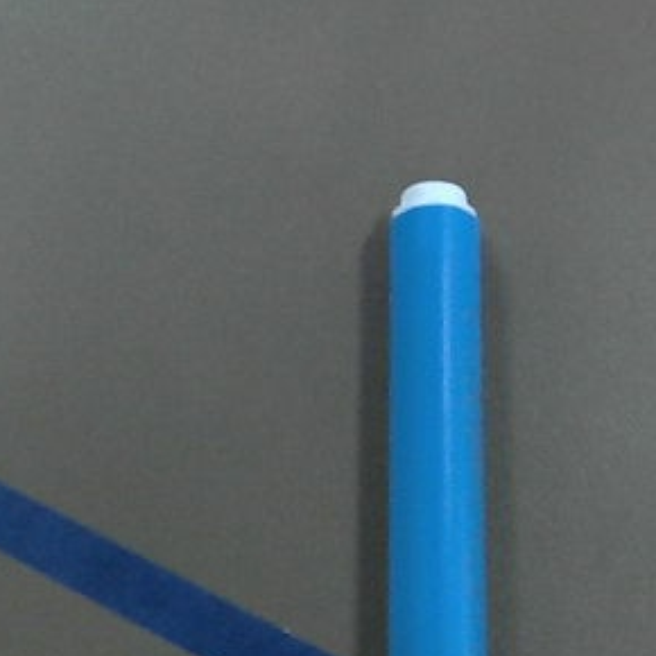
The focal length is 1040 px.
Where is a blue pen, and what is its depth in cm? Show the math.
Pixel: (437, 501)
Opposite edges: (390, 496), (482, 496)
Span in pixels = 482 - 390 = 92 px
Actual span: about 1.5 cm
Distance = focal length * actual span / span in pixels = 1040 * 1.5 / 92 = 17.0 cm
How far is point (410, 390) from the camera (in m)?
0.17
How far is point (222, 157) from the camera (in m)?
0.20
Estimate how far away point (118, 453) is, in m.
0.18
